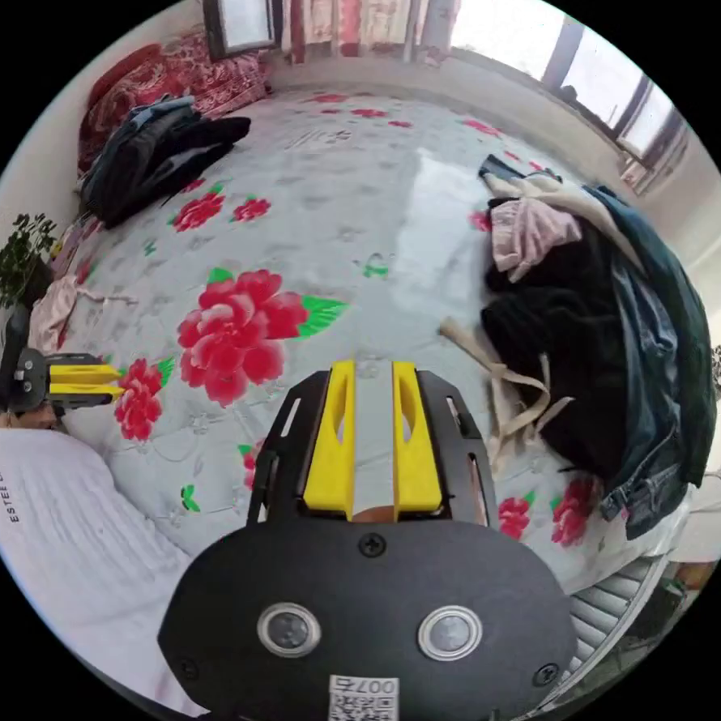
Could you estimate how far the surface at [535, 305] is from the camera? Approx. 340 millimeters
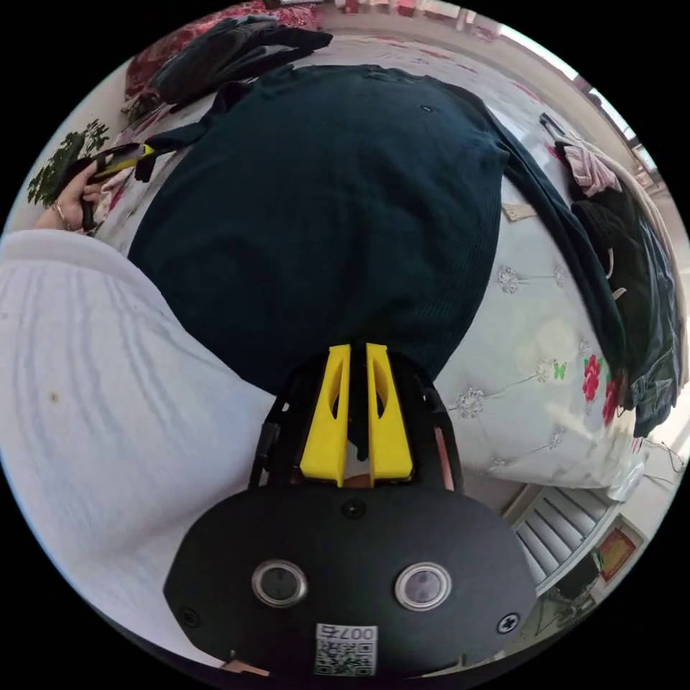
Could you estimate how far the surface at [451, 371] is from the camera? Approx. 233 millimeters
